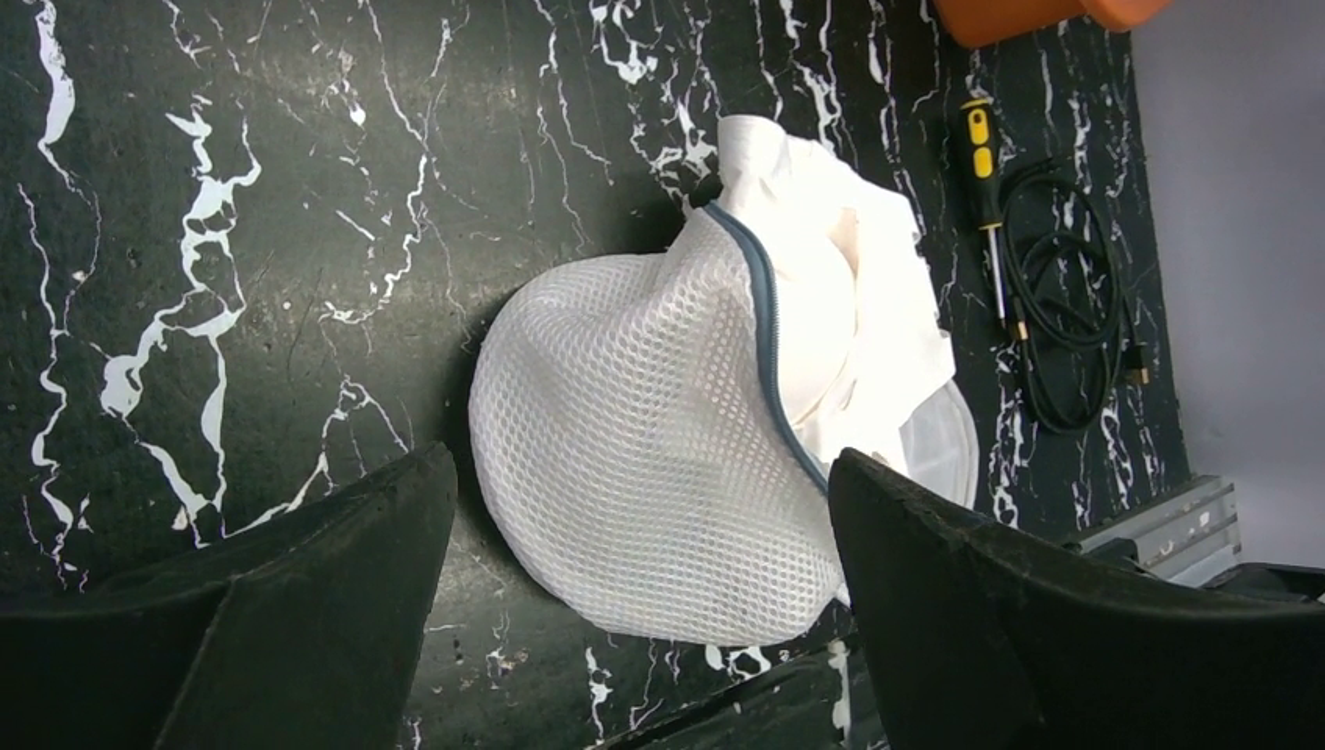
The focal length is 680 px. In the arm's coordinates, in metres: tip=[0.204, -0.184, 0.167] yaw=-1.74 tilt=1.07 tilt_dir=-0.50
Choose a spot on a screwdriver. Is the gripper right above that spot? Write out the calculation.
Screwdriver: at (977, 110)
Where the gripper would land: (487, 456)
Error right in the picture ~ 0.325 m
Error up in the picture ~ 0.224 m
Picture right, in the arm's axes = (cos(yaw), sin(yaw)) = (cos(-1.74), sin(-1.74)) = (-0.168, -0.986)
Picture up, in the arm's axes = (-sin(yaw), cos(yaw)) = (0.986, -0.168)
Move = error right * picture right + error up * picture up = 0.325 * (-0.168, -0.986) + 0.224 * (0.986, -0.168) = (0.166, -0.358) m
New position = tip + move = (0.204, -0.184) + (0.166, -0.358) = (0.370, -0.542) m
Distance to move = sqrt(0.166**2 + (-0.358)**2) = 0.395 m
Lined up (within 0.02 m)? 0.395 >= 0.02, so no
